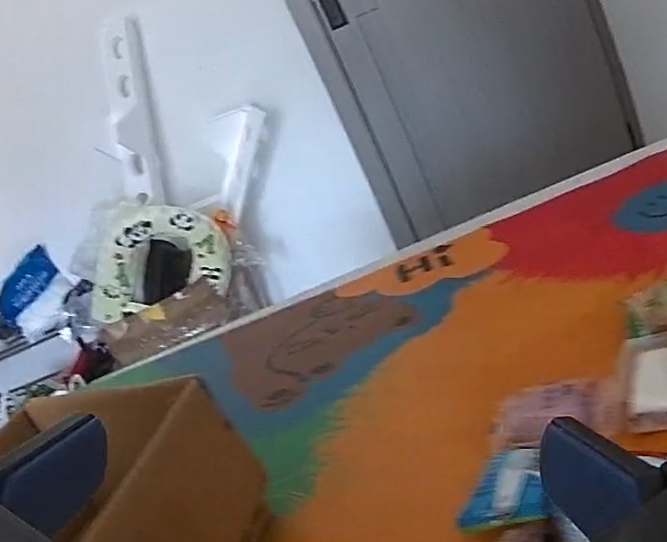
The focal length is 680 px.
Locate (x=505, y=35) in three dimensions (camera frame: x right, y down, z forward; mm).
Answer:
(504, -687, 1868)

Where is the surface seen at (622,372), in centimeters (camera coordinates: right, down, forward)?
(14.8, 5.2, 32.6)

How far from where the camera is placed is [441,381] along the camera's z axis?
43.4cm

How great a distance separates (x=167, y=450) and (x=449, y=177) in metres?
1.810

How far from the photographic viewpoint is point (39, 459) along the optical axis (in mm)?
108

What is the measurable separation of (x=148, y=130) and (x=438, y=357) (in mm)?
1626

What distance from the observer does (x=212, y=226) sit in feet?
5.742

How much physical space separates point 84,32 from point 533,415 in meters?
1.908

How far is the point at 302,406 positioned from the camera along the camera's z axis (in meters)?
0.477

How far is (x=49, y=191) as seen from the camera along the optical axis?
202.8 cm

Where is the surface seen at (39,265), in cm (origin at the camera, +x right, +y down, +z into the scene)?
(-95.0, -1.5, 206.8)

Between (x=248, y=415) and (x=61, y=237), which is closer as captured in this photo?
(x=248, y=415)

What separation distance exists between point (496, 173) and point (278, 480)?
174.8 centimetres

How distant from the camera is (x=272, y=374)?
53.9 cm

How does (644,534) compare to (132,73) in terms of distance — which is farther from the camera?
(132,73)

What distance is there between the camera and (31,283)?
2.046 m

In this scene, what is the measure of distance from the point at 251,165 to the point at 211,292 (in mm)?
423

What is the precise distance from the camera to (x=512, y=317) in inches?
18.18

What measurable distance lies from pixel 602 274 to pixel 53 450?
0.420 m

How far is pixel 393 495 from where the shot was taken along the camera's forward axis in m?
0.355

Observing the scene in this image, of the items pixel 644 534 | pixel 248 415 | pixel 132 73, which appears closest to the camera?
pixel 644 534

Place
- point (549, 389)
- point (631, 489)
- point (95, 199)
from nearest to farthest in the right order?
point (631, 489)
point (549, 389)
point (95, 199)

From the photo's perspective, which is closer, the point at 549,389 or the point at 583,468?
the point at 583,468
